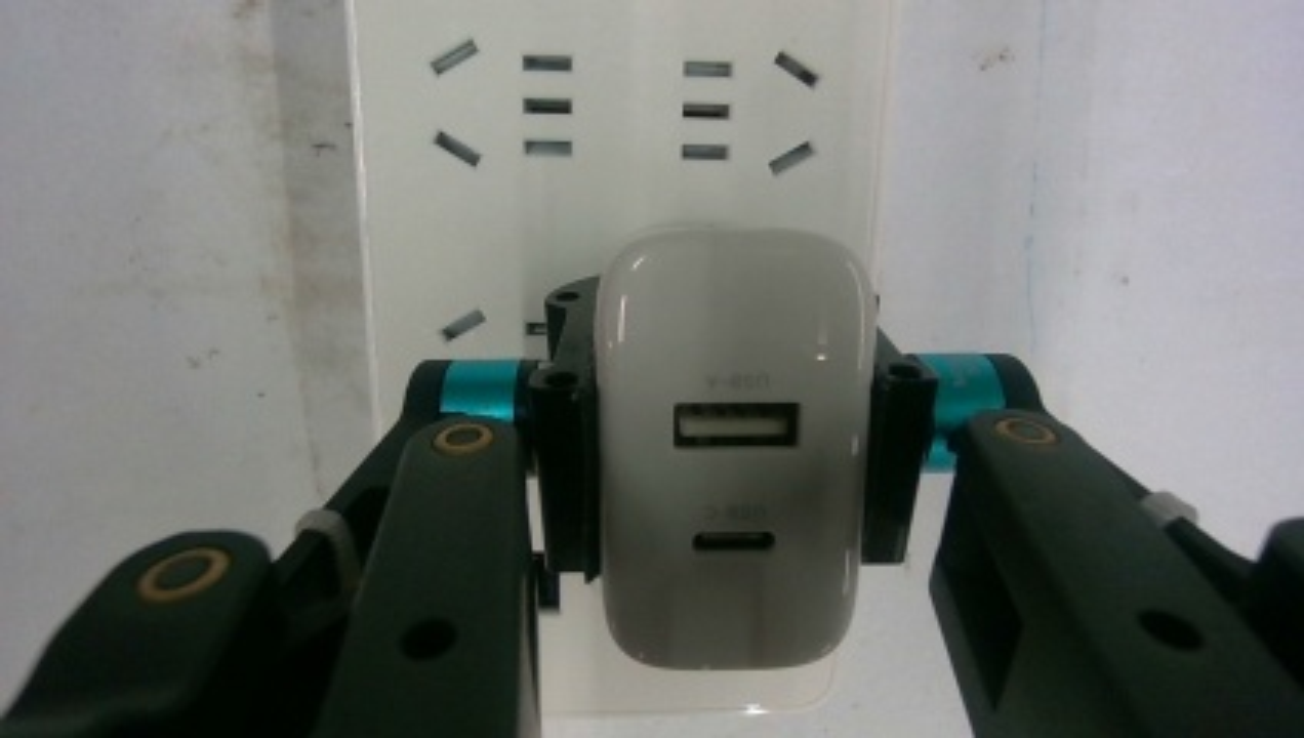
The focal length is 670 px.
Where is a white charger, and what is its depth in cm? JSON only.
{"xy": [736, 309], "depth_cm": 7.9}
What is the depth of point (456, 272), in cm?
11.0
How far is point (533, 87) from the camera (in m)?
0.105
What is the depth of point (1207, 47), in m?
0.138
